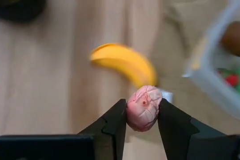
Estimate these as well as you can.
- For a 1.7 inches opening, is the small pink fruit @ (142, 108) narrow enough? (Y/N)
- Y.
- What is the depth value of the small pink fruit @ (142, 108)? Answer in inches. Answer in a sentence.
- The depth of the small pink fruit @ (142, 108) is 3.7 inches.
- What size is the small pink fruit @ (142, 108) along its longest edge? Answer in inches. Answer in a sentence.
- A ruler laid along the small pink fruit @ (142, 108) would read about 1.3 inches.
